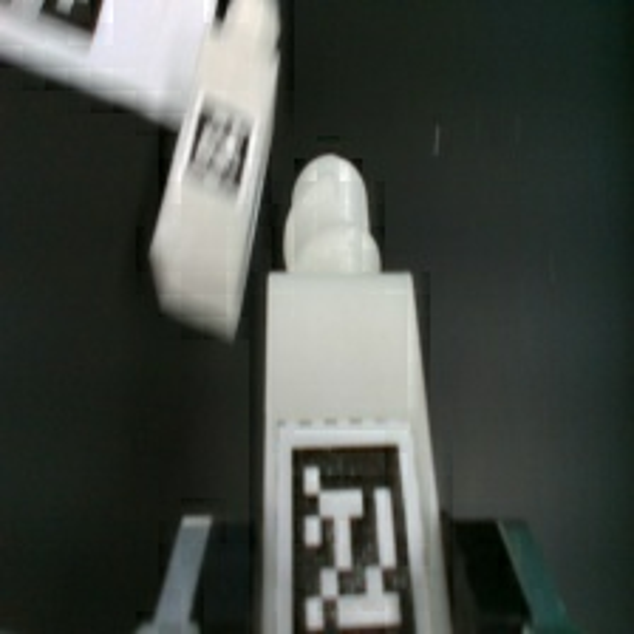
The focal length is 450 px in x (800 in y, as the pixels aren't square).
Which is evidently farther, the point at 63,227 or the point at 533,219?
the point at 533,219

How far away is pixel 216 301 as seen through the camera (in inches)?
6.66

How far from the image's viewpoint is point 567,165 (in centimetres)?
24.4

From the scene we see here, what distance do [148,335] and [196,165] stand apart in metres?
0.04

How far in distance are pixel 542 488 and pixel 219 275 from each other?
0.15 metres

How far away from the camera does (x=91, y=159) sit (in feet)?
0.62

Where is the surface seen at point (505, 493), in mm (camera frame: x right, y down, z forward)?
(79, 44, 192)

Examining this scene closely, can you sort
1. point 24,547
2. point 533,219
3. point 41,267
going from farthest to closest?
point 533,219
point 41,267
point 24,547

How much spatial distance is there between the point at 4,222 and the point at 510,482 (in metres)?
0.21

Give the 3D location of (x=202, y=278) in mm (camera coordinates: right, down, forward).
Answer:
(-44, -7, 164)

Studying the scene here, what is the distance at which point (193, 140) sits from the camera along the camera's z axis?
0.17m

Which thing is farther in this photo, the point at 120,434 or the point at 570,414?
the point at 570,414

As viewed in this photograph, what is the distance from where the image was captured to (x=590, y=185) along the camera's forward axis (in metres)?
0.24

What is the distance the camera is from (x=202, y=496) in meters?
0.17

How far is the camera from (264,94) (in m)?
0.18

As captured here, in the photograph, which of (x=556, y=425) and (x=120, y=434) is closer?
(x=120, y=434)

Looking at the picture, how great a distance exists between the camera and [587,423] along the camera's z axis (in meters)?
0.21

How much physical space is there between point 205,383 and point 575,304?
7.02 inches

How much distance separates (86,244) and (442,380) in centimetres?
15.3

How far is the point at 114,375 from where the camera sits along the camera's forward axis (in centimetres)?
17.1

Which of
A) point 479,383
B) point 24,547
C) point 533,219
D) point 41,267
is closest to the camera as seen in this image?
point 24,547

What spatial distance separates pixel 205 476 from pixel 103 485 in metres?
0.04

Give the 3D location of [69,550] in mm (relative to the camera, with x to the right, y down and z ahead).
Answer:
(-87, 47, 156)
